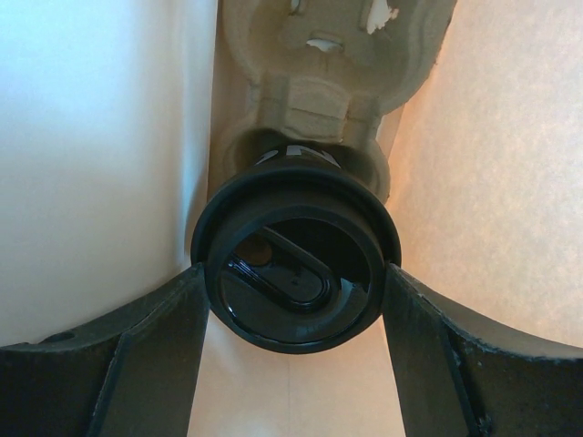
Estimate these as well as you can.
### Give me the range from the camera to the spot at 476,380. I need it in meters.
~0.068 m

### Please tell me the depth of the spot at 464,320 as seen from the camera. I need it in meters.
~0.084 m

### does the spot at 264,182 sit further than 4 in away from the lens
yes

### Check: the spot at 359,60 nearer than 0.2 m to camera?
yes

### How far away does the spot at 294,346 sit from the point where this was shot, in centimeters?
~14.6 cm

